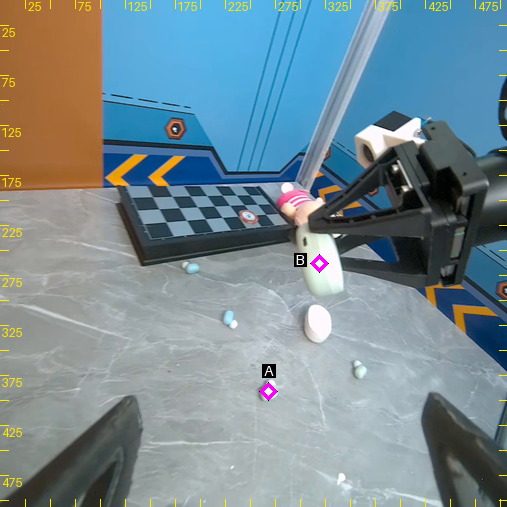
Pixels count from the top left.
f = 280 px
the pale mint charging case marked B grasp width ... 2.8 centimetres
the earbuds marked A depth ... 35.5 centimetres
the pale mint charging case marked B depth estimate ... 19.6 centimetres
